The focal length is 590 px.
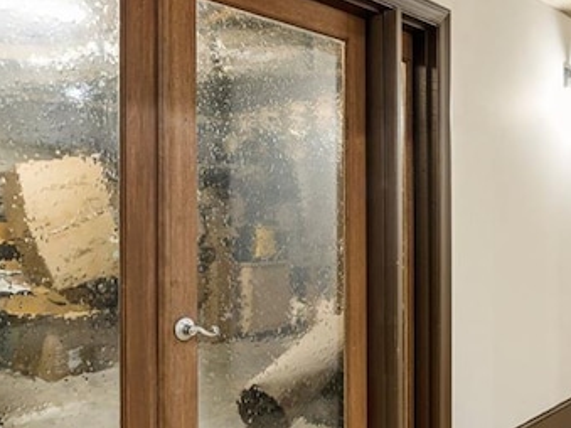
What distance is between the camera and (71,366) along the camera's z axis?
1.58 m

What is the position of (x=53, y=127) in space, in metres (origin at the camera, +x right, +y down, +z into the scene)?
(-0.60, -0.23, 1.54)

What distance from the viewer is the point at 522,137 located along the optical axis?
9.71 feet

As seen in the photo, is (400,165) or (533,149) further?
(533,149)

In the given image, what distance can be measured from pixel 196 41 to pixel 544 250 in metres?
2.25

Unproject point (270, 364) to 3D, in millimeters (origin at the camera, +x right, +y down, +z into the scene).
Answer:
(-52, 523, 2038)

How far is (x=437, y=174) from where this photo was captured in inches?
96.4

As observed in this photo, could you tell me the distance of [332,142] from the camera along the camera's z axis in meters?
2.24

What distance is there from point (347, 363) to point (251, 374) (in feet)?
1.47

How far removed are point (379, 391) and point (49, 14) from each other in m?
1.71

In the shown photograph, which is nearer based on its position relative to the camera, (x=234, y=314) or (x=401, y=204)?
(x=234, y=314)

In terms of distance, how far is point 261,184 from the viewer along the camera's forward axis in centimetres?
201

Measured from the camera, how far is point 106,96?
1634mm

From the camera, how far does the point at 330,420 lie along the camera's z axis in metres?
2.21

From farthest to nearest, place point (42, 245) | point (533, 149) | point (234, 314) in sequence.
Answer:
point (533, 149) → point (234, 314) → point (42, 245)

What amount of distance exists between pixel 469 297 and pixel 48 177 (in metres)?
1.86

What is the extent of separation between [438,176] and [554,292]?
50.7 inches

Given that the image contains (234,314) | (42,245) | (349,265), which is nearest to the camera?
(42,245)

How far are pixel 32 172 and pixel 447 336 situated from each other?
5.72ft

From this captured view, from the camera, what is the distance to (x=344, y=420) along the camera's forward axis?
2234 millimetres

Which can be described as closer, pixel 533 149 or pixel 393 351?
pixel 393 351

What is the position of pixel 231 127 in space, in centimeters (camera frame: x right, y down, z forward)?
(-17, -28, 192)

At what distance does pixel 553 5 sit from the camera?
3.21 metres
